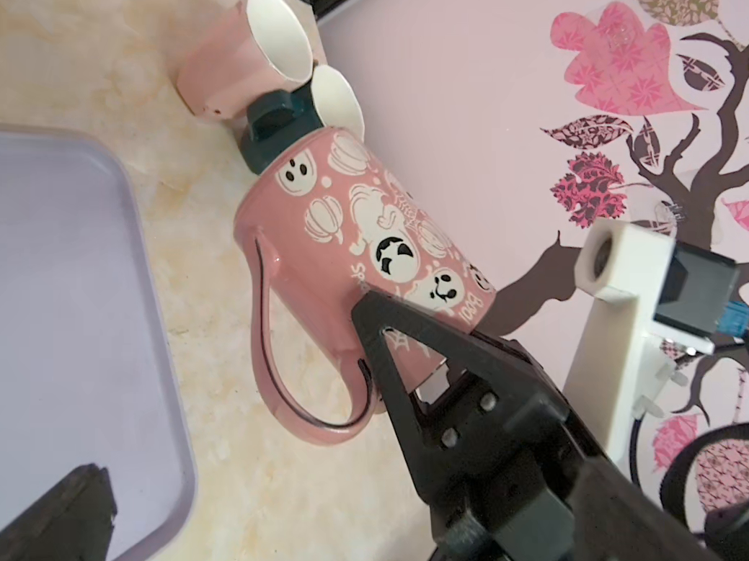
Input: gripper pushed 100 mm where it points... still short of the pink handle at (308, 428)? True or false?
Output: False
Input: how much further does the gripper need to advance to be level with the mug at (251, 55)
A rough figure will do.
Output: Approx. 35 cm
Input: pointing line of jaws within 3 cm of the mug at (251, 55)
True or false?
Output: False
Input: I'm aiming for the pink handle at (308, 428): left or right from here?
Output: Left
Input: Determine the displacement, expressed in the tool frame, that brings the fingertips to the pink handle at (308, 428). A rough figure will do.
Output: Left by 1 cm, down by 7 cm, forward by 8 cm
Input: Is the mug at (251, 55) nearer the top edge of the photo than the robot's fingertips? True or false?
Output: True
